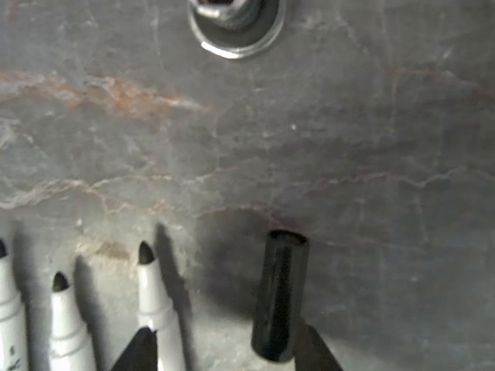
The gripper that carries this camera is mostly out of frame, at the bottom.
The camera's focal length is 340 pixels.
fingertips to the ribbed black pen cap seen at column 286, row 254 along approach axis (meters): 0.016
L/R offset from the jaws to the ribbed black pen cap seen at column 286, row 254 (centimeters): 1.8 right
